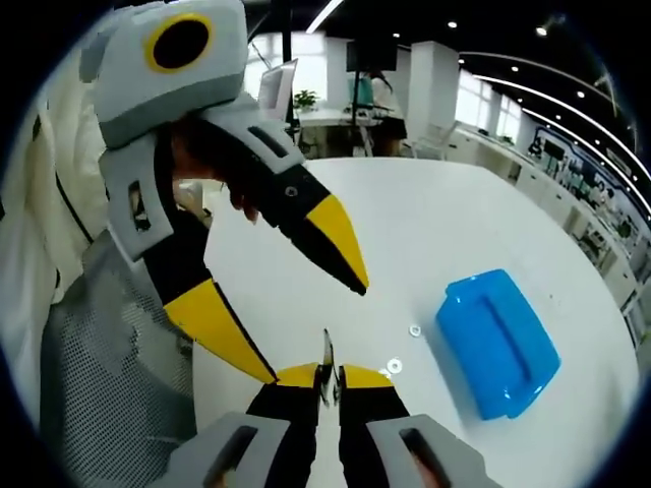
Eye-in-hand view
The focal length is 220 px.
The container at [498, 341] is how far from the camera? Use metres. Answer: roughly 0.202m
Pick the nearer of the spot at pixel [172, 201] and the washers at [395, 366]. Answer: the spot at pixel [172, 201]
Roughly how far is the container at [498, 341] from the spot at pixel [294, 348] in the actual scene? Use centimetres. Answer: roughly 26.1cm
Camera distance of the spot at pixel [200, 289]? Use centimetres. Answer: roughly 6.9cm
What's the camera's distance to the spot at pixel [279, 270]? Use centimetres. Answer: roughly 29.5cm
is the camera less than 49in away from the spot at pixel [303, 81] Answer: nope
